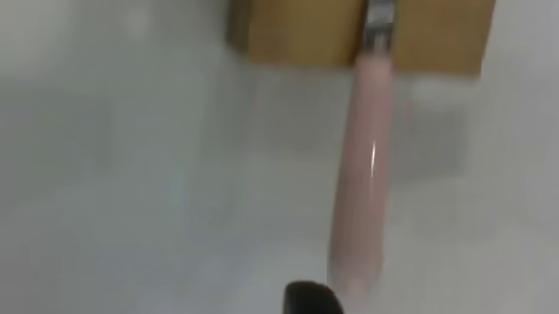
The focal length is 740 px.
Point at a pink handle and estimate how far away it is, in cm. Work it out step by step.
Position in the image: (356, 260)
Opposite edges: (340, 173), (386, 176)
Size in pixels = sqrt((386 - 340)^2 + (176 - 173)^2) = 46 px
Physical size ≈ 1.2 cm
Depth = focal length * physical size / size in pixels = 740 * 1.2 / 46 = 19.3 cm
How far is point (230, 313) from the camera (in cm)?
23.7
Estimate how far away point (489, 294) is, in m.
0.247
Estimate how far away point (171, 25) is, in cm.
21.2
